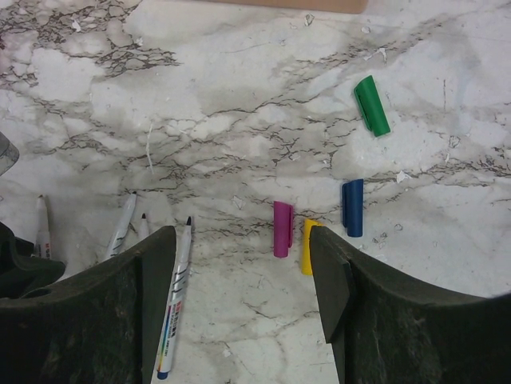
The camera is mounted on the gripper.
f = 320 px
Moving the purple cap seen at (282, 229) only sideways to close the gap with the black-tipped pen seen at (176, 301), does it go left or right? left
Splitting the picture with one vertical line so the purple cap seen at (282, 229) and the black-tipped pen seen at (176, 301) land on different sides, which side gets the purple cap seen at (282, 229): right or left? right
Would the NumPy slice img[:, :img.shape[1] // 2] include the blue cap seen at (353, 209)? no
If a banner gradually covered the image from the bottom up, which of the purple cap seen at (282, 229) or the black-tipped pen seen at (176, 301) would be hidden first? the black-tipped pen
